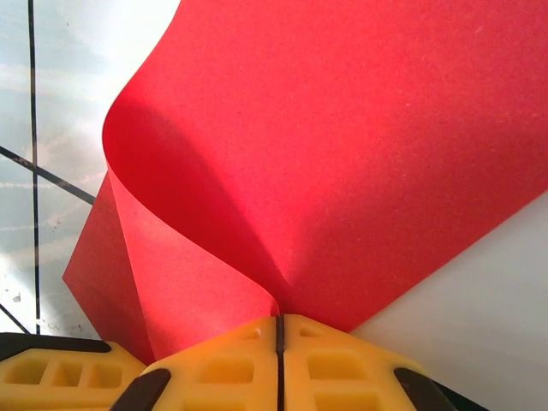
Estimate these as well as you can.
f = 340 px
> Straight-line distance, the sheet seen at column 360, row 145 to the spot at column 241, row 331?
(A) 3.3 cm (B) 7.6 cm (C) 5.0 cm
(C) 5.0 cm
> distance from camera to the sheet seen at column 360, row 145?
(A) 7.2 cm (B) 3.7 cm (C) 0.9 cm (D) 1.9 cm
(A) 7.2 cm
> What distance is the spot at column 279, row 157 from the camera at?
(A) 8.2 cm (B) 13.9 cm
(A) 8.2 cm
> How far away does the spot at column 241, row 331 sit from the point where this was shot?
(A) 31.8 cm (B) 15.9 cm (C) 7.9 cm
(C) 7.9 cm
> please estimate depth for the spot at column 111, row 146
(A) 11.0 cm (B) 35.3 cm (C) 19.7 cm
(A) 11.0 cm
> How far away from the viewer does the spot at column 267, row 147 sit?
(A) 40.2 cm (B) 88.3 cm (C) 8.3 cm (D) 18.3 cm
(C) 8.3 cm
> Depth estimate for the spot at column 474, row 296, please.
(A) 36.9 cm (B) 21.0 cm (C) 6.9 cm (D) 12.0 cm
(C) 6.9 cm
